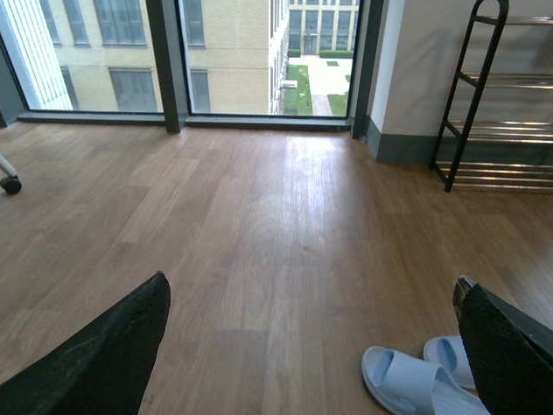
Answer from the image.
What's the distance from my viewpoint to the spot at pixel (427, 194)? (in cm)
112.4 centimeters
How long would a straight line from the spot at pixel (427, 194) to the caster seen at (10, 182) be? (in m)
1.349 meters
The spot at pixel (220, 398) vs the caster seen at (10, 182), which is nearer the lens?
The spot at pixel (220, 398)
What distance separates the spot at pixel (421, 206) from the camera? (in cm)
106.0 centimeters
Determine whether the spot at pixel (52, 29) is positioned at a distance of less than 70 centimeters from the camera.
No
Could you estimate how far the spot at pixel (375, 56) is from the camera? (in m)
1.398 meters
